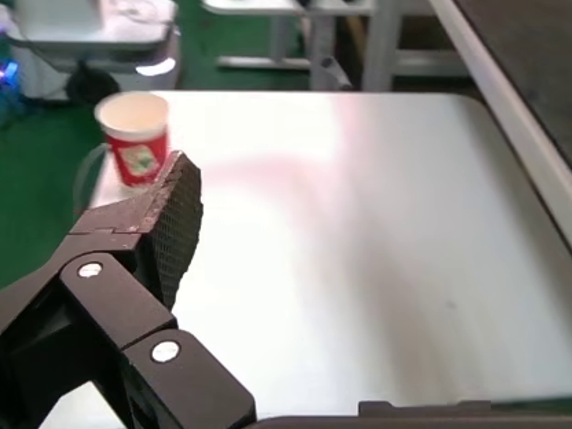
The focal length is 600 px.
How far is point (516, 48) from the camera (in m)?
0.684
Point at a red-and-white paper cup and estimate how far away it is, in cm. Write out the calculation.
Position in the image: (131, 112)
Opposite edges: (106, 139), (167, 139)
Size in the image = 167 - 106 = 61 px
Physical size ≈ 7.2 cm
Distance = focal length · physical size / size in the image = 600 · 7.2 / 61 = 70.8 cm
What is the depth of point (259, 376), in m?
0.586
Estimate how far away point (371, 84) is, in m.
1.358
